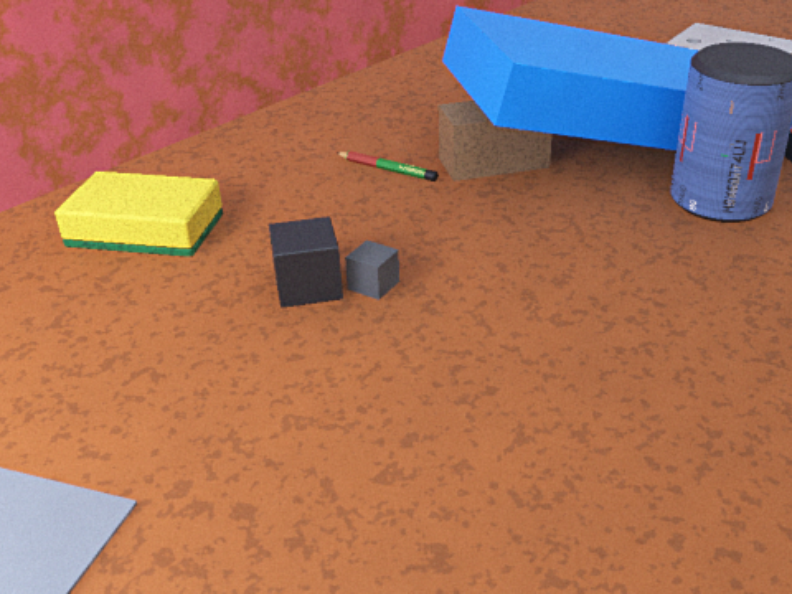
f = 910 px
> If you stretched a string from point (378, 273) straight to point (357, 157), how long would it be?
Approx. 19.6 cm
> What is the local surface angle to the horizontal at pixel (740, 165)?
Approx. 90°
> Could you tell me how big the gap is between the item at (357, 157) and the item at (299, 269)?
Approx. 13.7 cm
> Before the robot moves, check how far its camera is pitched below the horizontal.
Approx. 35°
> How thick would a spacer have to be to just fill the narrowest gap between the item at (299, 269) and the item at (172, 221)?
Approx. 6.5 cm
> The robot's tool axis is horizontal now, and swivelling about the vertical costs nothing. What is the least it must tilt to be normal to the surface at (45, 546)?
Approx. 90°
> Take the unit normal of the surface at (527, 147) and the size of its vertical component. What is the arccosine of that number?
Approx. 90°
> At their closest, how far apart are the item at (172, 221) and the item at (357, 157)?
Approx. 11.9 cm
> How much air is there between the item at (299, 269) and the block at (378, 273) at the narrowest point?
Approx. 0.4 cm
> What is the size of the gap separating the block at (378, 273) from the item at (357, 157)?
Approx. 13.3 cm
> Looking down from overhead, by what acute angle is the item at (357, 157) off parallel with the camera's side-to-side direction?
Approx. 31°
